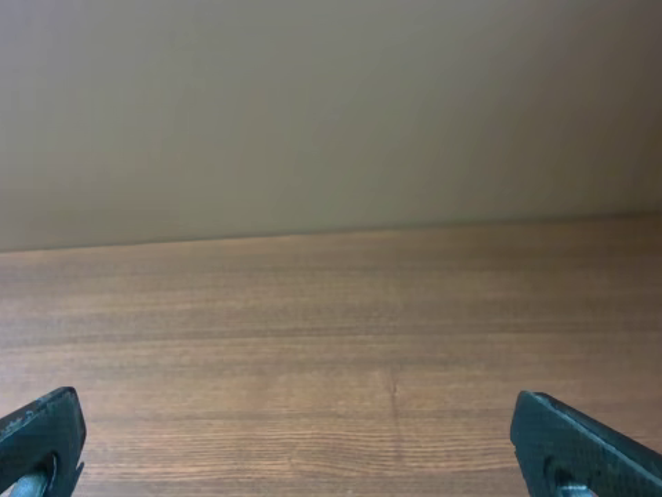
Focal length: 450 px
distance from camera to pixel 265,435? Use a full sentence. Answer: From the lens, pixel 265,435 is about 32 cm away.
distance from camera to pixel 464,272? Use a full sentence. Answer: From the lens, pixel 464,272 is about 52 cm away.
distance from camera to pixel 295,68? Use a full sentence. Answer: From the lens, pixel 295,68 is about 53 cm away.
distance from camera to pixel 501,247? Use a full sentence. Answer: From the lens, pixel 501,247 is about 57 cm away.
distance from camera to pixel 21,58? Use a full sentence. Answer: From the lens, pixel 21,58 is about 51 cm away.
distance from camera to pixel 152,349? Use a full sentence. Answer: From the lens, pixel 152,349 is about 41 cm away.
